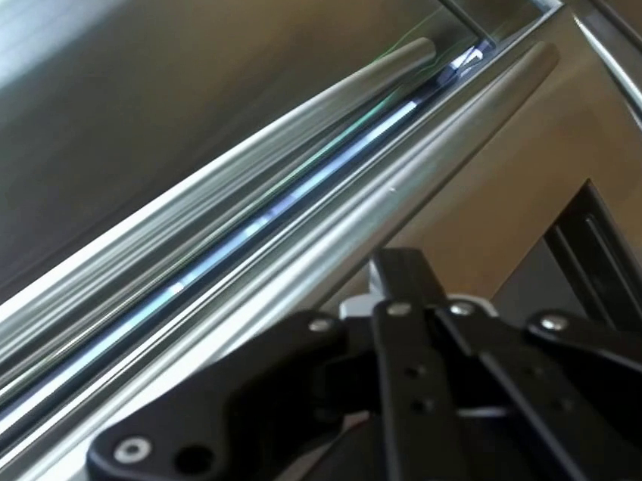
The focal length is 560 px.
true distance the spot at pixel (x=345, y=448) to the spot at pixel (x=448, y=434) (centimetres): 1.7
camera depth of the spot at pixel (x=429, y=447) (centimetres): 8.0
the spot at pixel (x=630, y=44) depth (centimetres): 79.5
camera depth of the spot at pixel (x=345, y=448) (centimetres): 9.1
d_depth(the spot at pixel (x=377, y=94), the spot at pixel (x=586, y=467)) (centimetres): 47.2
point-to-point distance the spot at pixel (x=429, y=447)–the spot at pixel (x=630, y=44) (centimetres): 88.1
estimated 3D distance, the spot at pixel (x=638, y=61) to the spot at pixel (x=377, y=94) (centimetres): 46.6
